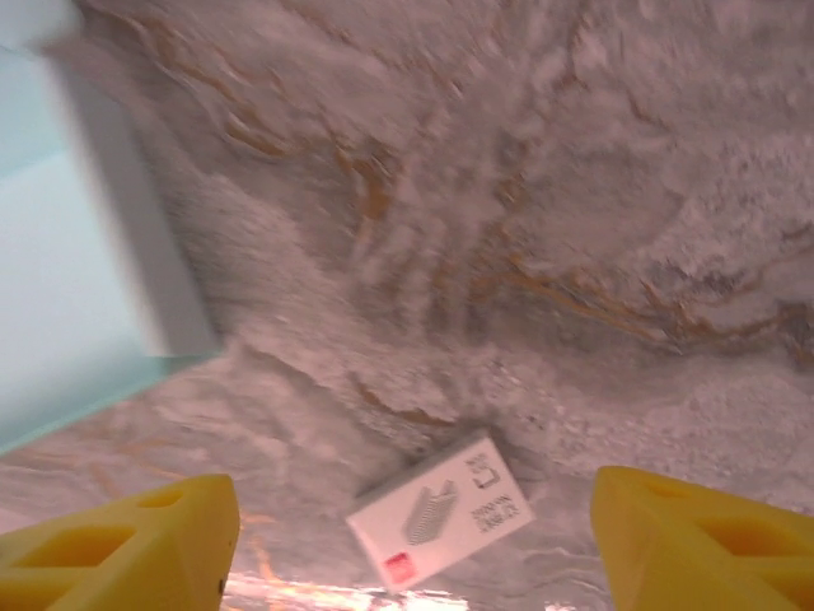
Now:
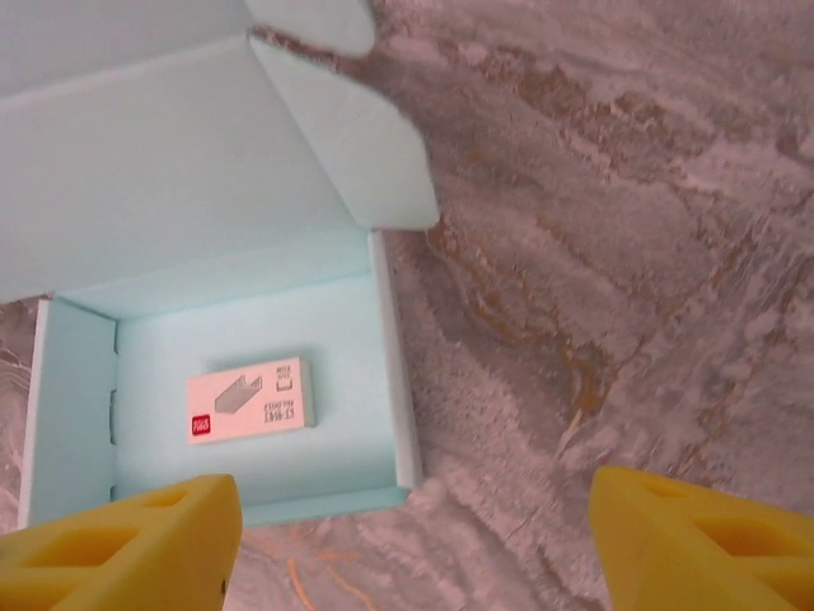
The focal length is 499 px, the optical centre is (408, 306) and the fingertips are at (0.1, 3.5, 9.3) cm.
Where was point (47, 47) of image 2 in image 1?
out of view
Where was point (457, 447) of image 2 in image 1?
[243, 294]
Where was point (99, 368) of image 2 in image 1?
out of view
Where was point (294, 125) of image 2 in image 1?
out of view
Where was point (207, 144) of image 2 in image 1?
out of view
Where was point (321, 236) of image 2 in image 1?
out of view
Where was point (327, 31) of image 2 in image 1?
out of view
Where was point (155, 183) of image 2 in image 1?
out of view
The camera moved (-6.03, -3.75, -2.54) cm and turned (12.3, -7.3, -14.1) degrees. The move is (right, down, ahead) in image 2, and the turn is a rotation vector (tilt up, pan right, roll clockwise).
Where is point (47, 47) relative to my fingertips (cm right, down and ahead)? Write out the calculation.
Match in image 1: out of view, so can't triangulate
Depth by eye: about 10.4 cm
Right of the camera = (x - centre x) * depth / focal length = (47 - 408) * 10.4 / 499 = -7.5 cm
Down from the camera = (y - centre y) * depth / focal length = (47 - 306) * 10.4 / 499 = -5.4 cm
Offset = (right, down, depth) - fingertips = (-7.5, -5.4, 10.4) - (0.1, 3.5, 9.3) = (-7.6, -8.9, 1.1) cm
Between the fingers? no
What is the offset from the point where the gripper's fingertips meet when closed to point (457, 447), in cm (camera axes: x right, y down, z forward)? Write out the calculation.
Match in image 1: (243, 294)
Lens distortion: small
Corrected for the turn = (243, 294) rotated by (-12.3, 7.3, 14.1) degrees = (304, 368)
Parallax in x = 304 - 457 = -153 px
Pixels from centre = 304 - 408 = -104 px
Depth = (focal length * move right - pixels from centre * move ahead) / parallax = (499 * (-6.03) - (-104) * (-2.54)) / (-153) = (-3008.97 - 264.16) / (-153) = -3273.13 / (-153) = 21.4 cm
Right of the camera = (x - centre x) * depth / focal length = (457 - 408) * 21.4 / 499 = 2.1 cm
Down from the camera = (y - centre y) * depth / focal length = (447 - 306) * 21.4 / 499 = 6.0 cm
Offset = (right, down, depth) - fingertips = (2.1, 6.0, 21.4) - (0.1, 3.5, 9.3) = (2.0, 2.5, 12.1) cm
Between the fingers? no
